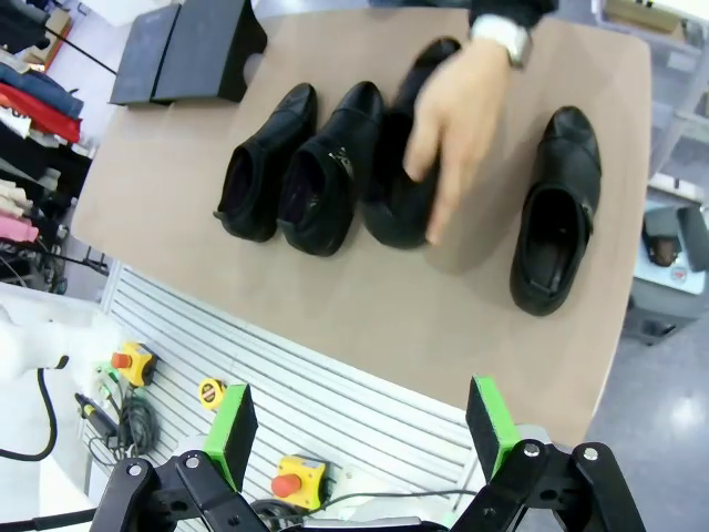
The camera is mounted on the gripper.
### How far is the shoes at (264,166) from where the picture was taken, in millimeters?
535 millimeters

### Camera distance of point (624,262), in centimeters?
40.5 centimeters

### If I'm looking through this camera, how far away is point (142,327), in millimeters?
892 millimeters

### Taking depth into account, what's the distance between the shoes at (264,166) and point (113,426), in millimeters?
798 millimeters

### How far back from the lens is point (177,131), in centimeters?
76.4 centimeters

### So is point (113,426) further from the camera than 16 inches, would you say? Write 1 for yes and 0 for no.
1

